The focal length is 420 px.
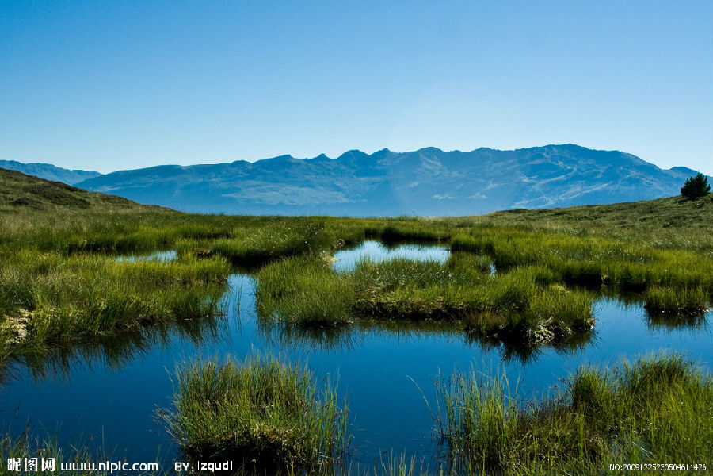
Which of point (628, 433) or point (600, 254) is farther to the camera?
point (600, 254)

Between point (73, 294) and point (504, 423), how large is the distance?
25.8 ft

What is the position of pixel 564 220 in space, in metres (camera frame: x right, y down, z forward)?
(19.23, -1.65, 38.97)

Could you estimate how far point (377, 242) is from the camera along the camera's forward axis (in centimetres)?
2608

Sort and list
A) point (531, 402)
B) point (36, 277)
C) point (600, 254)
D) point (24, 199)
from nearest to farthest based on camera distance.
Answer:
point (531, 402) < point (36, 277) < point (600, 254) < point (24, 199)

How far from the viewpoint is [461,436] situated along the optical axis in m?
4.43

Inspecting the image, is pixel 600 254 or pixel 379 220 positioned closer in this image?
pixel 600 254

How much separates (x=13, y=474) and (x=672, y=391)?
6240 millimetres

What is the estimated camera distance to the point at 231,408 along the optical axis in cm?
429

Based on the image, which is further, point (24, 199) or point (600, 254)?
point (24, 199)

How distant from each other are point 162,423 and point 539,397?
177 inches

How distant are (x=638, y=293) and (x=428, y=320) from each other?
6.92 metres

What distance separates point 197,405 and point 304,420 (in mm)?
1112

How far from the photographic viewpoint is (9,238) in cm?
1466

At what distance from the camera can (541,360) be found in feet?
22.4

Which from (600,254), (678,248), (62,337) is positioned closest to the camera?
(62,337)

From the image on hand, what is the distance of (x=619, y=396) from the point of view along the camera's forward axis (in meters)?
4.91

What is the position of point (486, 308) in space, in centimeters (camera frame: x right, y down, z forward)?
(283, 153, 920)

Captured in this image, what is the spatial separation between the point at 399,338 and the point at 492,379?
2715 millimetres

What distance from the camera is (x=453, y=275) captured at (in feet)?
37.6

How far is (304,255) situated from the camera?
1527 cm

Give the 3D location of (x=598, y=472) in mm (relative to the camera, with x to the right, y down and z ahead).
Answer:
(2075, 2007, 3613)

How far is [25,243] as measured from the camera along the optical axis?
13781 mm
